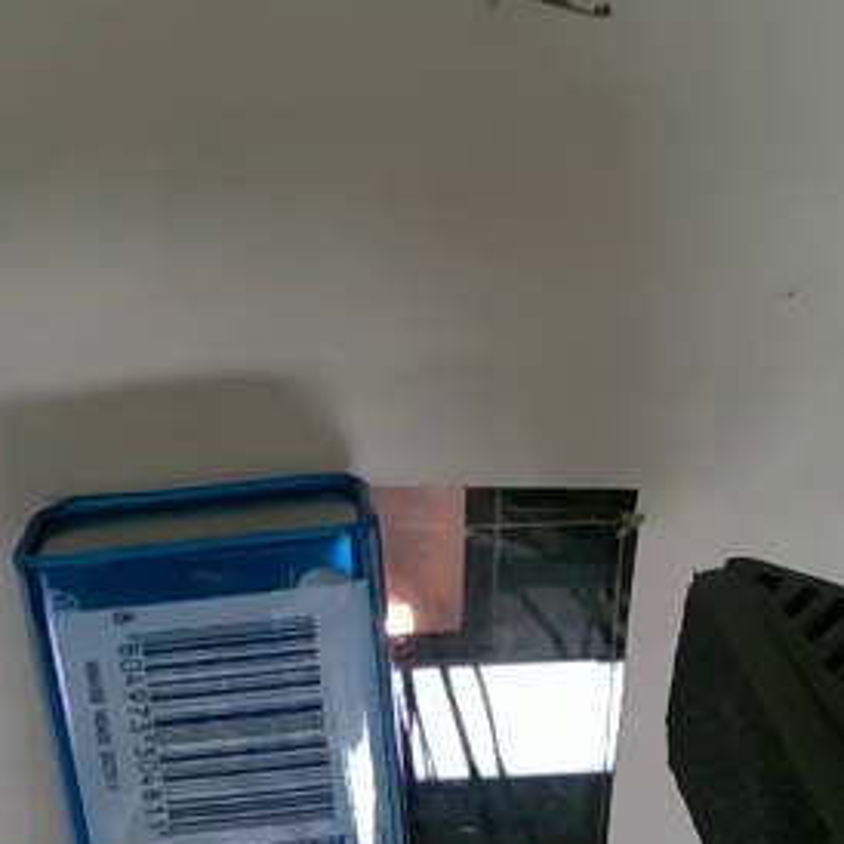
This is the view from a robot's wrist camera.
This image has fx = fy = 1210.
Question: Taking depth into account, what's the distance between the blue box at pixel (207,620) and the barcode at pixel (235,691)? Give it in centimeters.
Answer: 0.9 cm

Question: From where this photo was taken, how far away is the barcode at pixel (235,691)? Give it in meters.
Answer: 0.128 m

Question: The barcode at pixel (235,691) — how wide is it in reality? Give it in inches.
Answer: 0.7 in

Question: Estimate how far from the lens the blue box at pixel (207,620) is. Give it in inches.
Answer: 4.9 in

